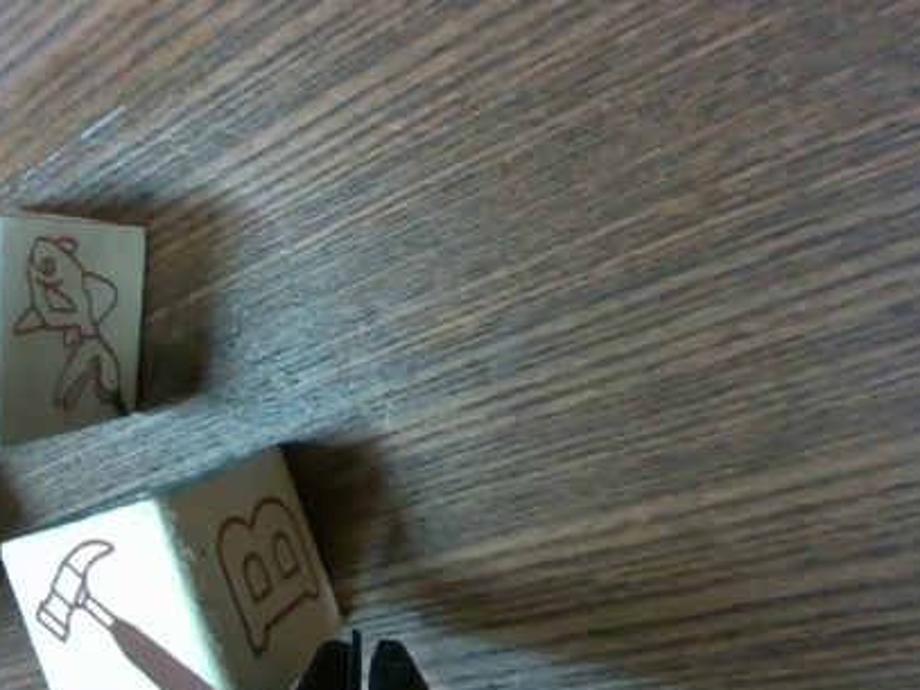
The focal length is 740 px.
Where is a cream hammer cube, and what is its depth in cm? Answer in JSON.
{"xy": [172, 589], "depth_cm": 8.5}
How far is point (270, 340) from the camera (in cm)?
10.9
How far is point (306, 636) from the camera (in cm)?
10.2
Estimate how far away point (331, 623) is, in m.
0.109
